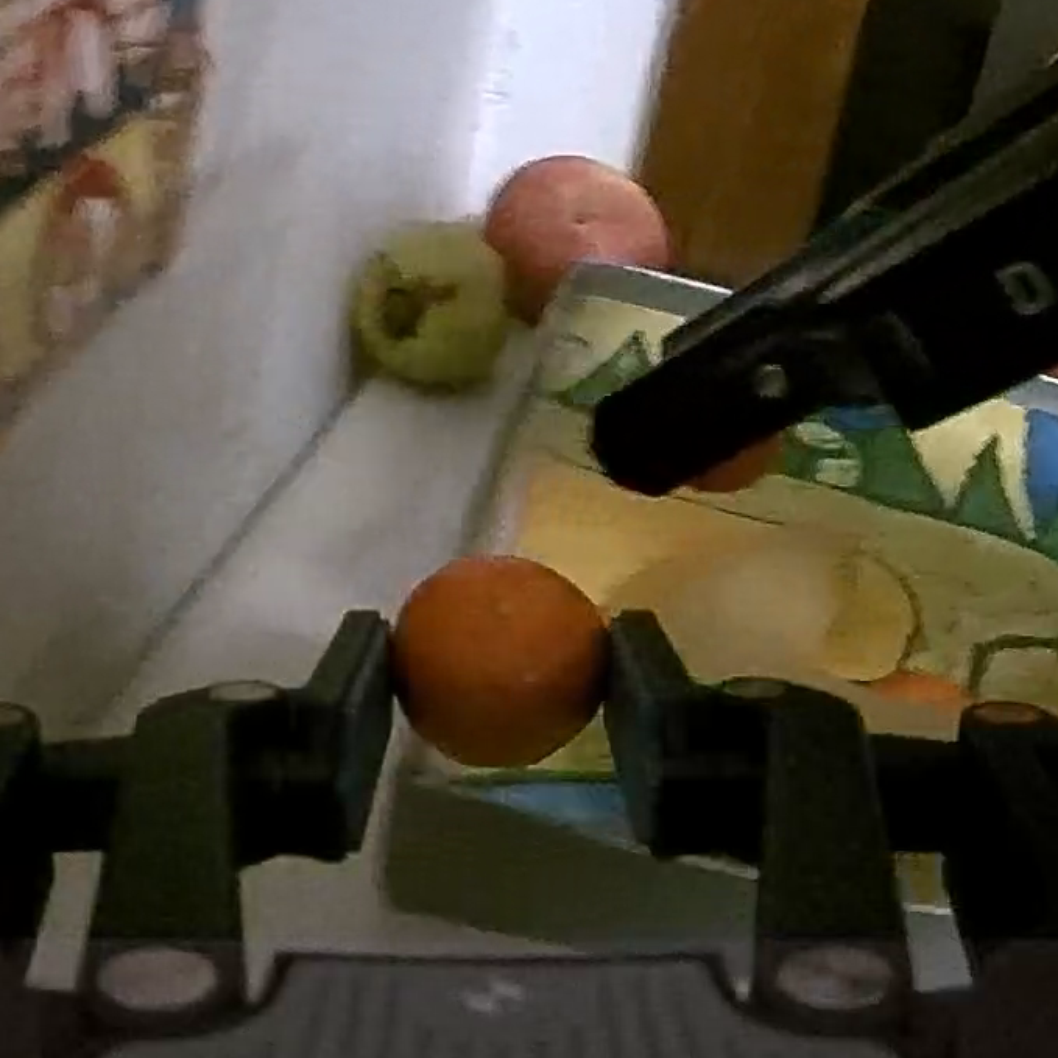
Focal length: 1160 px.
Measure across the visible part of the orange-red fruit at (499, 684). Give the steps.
Physical span ≈ 3.0 cm
Endpoints: (499, 557), (499, 767)
Span in pixels = 767 - 557 = 210 px
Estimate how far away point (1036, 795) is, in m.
0.080
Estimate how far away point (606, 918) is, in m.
0.184
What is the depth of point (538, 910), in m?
0.187
